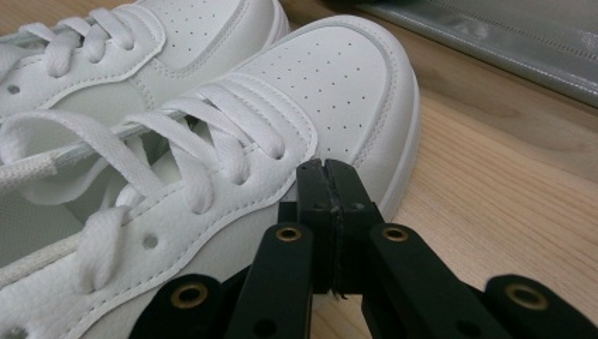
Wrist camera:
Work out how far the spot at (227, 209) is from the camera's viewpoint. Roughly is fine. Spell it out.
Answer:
Ninety millimetres
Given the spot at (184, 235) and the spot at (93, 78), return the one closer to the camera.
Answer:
The spot at (184, 235)
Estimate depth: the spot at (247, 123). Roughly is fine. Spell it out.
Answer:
One hundred one millimetres
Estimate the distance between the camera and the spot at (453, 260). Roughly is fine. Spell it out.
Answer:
One hundred forty-four millimetres
